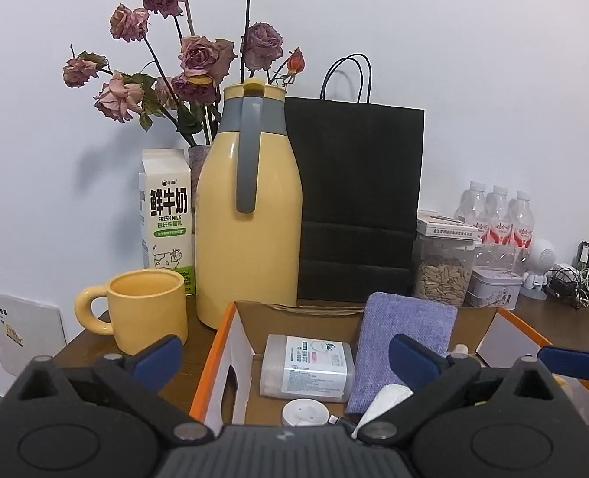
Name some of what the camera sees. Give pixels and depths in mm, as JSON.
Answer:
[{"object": "cardboard box", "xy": [474, 323], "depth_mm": 345}, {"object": "wipes pack", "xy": [307, 366], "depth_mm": 266}, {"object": "black paper bag", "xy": [357, 197], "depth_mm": 503}]

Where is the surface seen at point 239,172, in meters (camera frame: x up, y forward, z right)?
(0.068, 0.320, -0.055)

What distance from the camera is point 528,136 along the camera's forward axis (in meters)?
0.566

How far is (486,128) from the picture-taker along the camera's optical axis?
0.571 metres

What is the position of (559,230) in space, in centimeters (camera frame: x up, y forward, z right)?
(3.3, 60.7, 66.1)

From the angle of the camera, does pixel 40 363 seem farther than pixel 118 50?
No

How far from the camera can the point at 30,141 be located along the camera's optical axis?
59.5 centimetres

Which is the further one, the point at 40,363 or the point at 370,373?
the point at 370,373

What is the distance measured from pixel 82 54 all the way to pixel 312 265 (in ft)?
1.795

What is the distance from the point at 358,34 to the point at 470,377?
64.9cm

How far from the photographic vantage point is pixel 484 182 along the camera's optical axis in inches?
23.46

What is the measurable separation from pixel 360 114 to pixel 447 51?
0.980 feet

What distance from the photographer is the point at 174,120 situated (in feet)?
1.539

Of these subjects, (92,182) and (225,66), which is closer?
(225,66)

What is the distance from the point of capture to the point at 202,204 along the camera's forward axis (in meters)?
0.378

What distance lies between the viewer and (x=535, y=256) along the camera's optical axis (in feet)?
1.855

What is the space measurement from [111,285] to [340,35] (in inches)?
23.14

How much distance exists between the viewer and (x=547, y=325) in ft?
1.430
